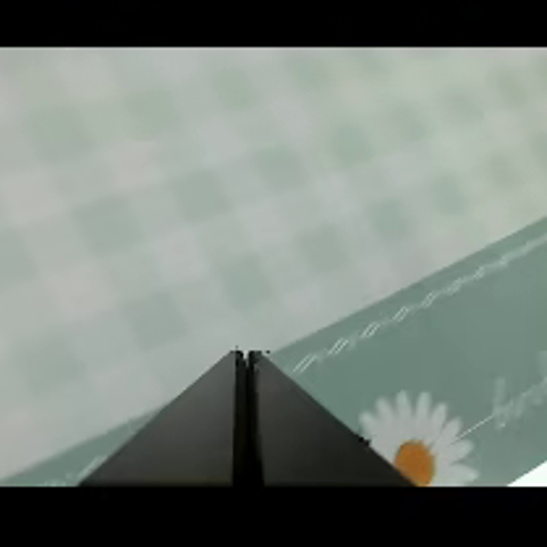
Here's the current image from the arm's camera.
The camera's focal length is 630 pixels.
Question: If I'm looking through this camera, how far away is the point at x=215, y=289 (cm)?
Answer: 47.8 cm

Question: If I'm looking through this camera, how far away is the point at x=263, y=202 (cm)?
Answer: 52.0 cm

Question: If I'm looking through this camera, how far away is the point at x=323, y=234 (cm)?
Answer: 53.7 cm

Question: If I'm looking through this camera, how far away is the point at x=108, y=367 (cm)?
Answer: 42.7 cm

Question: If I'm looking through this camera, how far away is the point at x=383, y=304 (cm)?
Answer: 54.0 cm

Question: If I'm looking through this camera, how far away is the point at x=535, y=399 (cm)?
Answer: 58.0 cm

